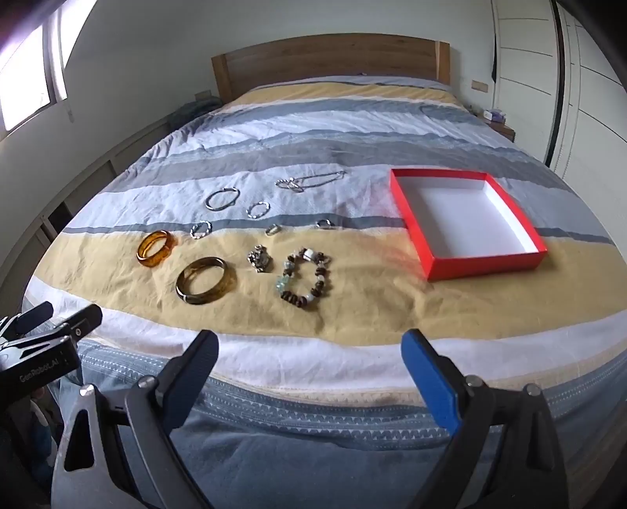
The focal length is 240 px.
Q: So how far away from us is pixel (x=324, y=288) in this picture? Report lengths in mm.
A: ~258 mm
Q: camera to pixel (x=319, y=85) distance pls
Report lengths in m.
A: ~1.181 m
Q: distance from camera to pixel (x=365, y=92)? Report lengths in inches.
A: ~44.3 in
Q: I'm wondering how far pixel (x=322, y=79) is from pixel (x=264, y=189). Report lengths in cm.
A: ~131.8 cm
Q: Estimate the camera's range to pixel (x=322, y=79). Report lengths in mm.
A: ~1213 mm
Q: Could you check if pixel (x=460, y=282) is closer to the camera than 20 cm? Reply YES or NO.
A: NO
